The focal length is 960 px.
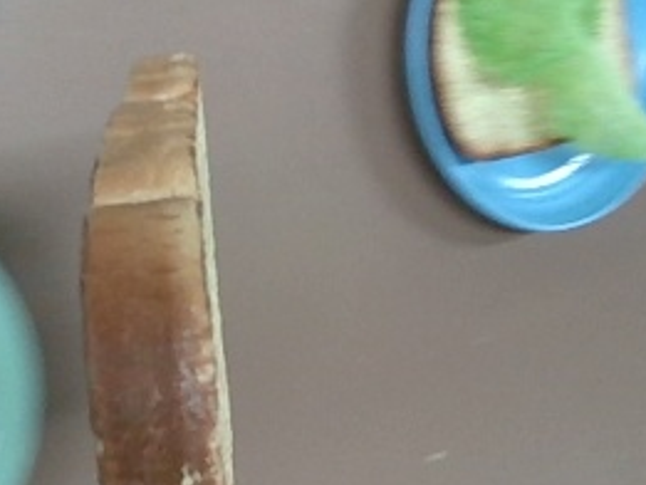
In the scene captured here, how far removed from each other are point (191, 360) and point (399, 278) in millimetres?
418

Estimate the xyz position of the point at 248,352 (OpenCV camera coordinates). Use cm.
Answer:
(-3.9, 5.7, 49.2)

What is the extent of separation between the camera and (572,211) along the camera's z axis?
0.575 m

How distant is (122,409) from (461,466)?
47.8cm

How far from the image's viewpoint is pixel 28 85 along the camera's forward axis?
416 mm

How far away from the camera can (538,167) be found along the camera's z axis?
0.571 meters

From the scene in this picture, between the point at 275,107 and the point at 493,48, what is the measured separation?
0.392 ft

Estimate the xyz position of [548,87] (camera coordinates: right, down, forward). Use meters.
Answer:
(0.118, -0.082, 0.519)

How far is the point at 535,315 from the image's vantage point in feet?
1.961

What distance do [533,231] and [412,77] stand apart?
0.140 metres

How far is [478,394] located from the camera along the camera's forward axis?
57.9 centimetres

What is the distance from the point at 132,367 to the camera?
4.91 inches

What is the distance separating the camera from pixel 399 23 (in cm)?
52.0

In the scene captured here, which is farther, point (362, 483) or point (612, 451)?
point (612, 451)

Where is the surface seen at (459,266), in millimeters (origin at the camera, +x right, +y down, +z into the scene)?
(77, 13, 561)

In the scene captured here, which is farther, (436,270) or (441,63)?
(436,270)

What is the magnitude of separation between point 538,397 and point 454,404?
6.7 centimetres

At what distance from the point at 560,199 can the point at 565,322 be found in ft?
0.274

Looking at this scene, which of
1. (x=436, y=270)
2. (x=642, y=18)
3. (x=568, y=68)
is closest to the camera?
(x=568, y=68)

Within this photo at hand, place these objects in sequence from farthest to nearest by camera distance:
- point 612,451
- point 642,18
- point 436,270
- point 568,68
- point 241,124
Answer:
point 612,451 → point 642,18 → point 436,270 → point 568,68 → point 241,124

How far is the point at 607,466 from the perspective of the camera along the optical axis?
0.645m

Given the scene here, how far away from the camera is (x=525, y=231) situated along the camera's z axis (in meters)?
0.587

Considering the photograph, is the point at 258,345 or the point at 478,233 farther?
the point at 478,233
